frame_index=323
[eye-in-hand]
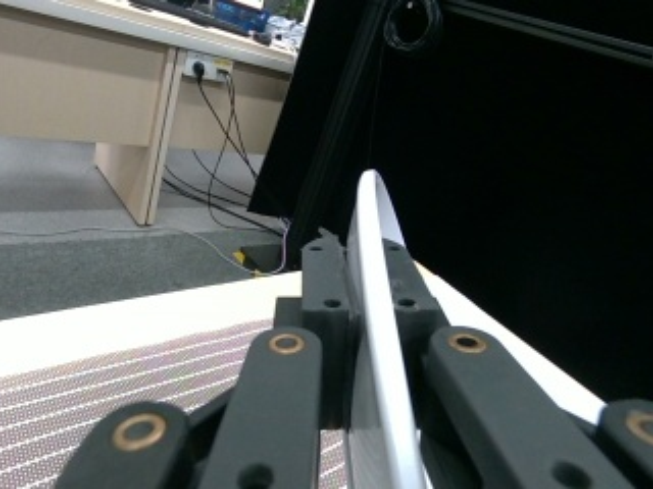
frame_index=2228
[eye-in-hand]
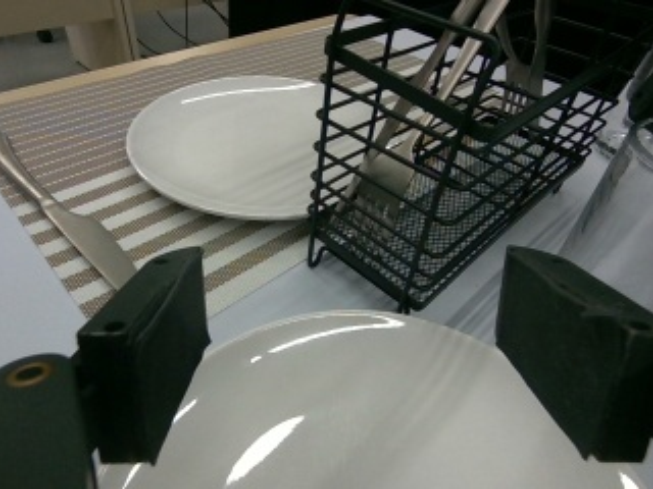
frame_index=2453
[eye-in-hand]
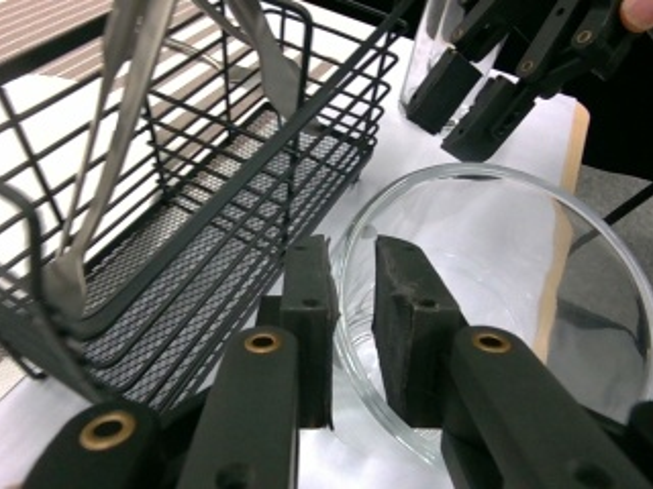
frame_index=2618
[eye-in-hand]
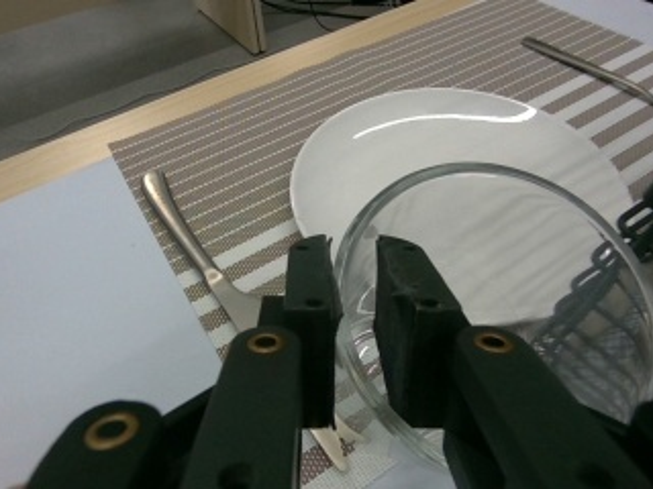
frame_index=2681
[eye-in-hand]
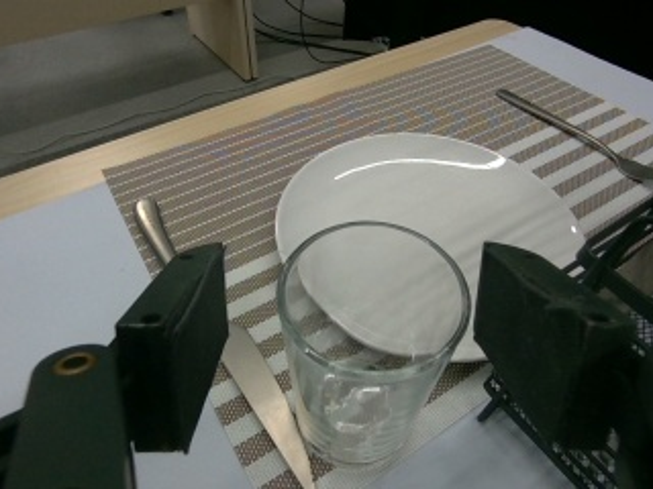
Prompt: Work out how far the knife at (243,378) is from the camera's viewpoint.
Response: 0.236 m.

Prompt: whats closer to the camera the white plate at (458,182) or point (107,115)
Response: The white plate at (458,182).

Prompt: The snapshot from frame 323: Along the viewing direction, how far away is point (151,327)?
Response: 0.338 m.

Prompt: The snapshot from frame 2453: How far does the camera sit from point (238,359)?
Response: 0.068 m.

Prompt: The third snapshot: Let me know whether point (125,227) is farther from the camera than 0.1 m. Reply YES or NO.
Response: YES.

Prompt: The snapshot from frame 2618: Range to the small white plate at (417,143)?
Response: 0.314 m.

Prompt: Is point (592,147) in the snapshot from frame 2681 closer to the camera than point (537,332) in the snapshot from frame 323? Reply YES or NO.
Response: YES.

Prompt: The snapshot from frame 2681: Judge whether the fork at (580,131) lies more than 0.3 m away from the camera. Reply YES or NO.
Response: YES.

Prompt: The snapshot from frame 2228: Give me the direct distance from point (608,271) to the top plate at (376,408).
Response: 0.118 m.

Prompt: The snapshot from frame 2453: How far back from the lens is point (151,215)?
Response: 0.259 m.

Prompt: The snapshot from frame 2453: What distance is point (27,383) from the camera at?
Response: 0.195 m.

